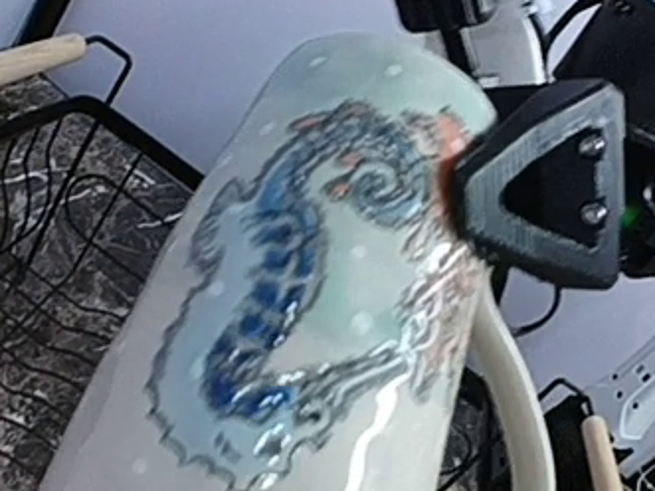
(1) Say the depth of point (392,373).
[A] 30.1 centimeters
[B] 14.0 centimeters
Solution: B
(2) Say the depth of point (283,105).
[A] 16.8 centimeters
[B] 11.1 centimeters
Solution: A
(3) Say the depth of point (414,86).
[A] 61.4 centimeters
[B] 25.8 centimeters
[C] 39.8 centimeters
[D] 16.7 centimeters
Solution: D
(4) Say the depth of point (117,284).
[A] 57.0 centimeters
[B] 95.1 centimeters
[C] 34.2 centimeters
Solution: A
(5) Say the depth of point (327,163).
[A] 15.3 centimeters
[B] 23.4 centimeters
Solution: A
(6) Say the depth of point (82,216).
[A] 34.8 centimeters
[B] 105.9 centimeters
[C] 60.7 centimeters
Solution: C
